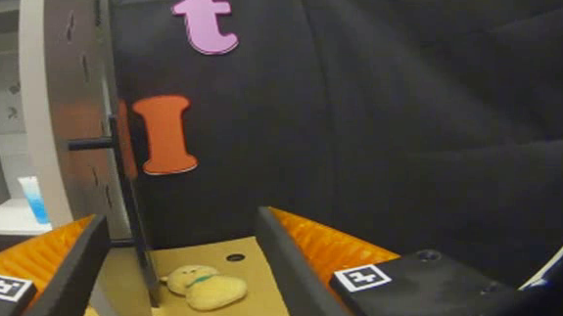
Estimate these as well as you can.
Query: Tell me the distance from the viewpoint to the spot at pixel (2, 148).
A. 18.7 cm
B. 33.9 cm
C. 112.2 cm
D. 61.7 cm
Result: D. 61.7 cm
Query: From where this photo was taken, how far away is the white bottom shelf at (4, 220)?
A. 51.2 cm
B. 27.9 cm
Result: A. 51.2 cm
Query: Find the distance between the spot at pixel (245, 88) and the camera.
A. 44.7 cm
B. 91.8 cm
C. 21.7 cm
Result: B. 91.8 cm
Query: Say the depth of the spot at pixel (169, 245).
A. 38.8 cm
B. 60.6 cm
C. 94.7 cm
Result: C. 94.7 cm
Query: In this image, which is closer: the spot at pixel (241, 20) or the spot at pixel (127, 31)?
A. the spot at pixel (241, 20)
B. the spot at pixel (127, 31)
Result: B. the spot at pixel (127, 31)
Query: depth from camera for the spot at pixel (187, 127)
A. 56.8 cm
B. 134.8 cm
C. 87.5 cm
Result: C. 87.5 cm
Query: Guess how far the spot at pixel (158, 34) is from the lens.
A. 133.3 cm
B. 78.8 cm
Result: B. 78.8 cm
